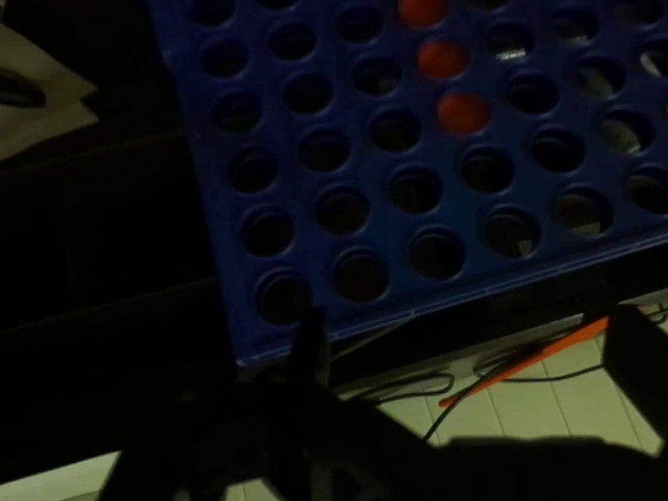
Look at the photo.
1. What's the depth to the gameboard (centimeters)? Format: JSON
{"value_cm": 24}
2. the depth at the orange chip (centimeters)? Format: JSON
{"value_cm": 25}
